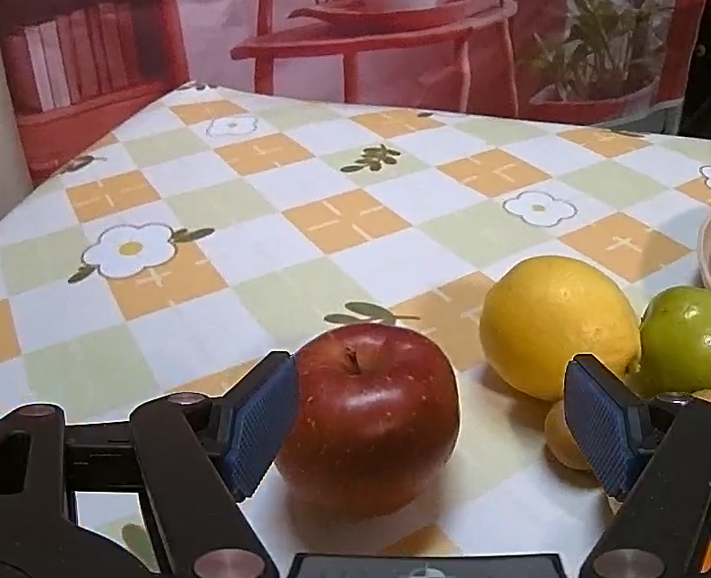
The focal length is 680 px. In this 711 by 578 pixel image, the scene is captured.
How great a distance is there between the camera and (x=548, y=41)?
103.6cm

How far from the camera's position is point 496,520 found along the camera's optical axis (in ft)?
0.73

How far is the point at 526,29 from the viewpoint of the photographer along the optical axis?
3.286 feet

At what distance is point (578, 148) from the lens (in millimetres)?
463

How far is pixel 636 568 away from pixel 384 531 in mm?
172

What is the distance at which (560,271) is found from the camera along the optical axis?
24.9cm

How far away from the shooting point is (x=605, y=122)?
119.8cm

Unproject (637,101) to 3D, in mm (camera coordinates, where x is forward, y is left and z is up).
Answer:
(1212, -548, 361)

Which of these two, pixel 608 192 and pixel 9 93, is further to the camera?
pixel 9 93

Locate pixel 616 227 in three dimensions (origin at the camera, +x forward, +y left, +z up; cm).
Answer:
(37.1, -15.0, 3.4)

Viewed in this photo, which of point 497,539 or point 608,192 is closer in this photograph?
point 497,539

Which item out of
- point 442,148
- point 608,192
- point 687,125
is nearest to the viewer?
point 608,192

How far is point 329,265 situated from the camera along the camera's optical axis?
354 mm

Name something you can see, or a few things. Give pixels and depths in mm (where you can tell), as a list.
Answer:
- round red apple [366, 417]: 196 mm
- small brownish fruit [566, 438]
- checked worktop [279, 218]: 394 mm

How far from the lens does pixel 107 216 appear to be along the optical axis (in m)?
0.40

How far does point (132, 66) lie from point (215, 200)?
0.41 metres

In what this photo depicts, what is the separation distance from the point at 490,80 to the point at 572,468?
886mm

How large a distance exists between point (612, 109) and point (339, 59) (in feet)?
1.97
